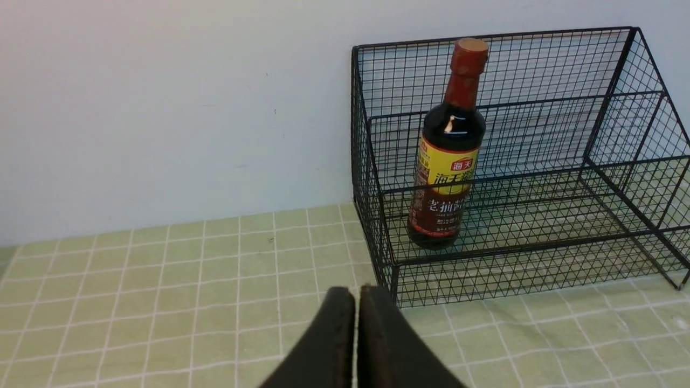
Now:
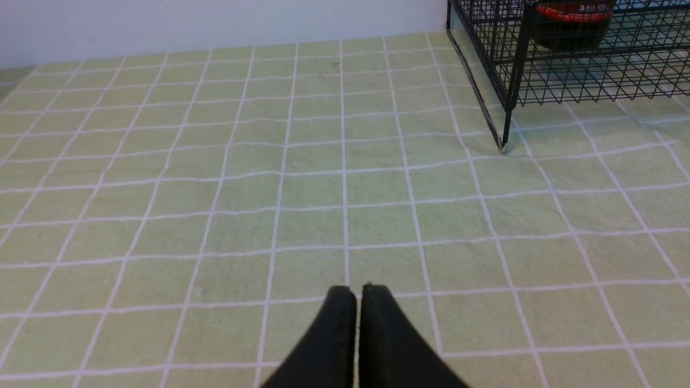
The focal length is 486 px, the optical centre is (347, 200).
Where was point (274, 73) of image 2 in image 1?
[222, 251]
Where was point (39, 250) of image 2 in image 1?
out of view
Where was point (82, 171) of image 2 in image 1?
[81, 368]
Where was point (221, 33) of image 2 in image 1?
[177, 214]
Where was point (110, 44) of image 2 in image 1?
[83, 227]
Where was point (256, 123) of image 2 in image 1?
[213, 309]
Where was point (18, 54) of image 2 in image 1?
[1, 238]
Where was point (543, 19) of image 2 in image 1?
[414, 231]
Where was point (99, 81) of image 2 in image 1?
[78, 265]
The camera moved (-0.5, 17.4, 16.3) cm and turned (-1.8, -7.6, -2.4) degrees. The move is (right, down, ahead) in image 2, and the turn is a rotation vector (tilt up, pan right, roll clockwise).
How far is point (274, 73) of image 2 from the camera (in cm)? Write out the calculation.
In image 1: (222, 251)
Lens distortion: small
Corrected for the turn = (222, 251) rotated by (1.8, 7.6, 2.4) degrees = (287, 231)
Parallax in y = 231 - 73 = 158 px
Pixels from centre = 231 - 200 = 31 px
Depth = (focal length * move down - pixels from centre * move ahead) / parallax = (486 * 17.4 - 31 * 16.3) / 158 = (8456.4 - 505.3) / 158 = 7951.1 / 158 = 50.3 cm
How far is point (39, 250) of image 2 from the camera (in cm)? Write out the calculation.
In image 1: out of view, so can't triangulate
Depth by eye ~ 33.0 cm
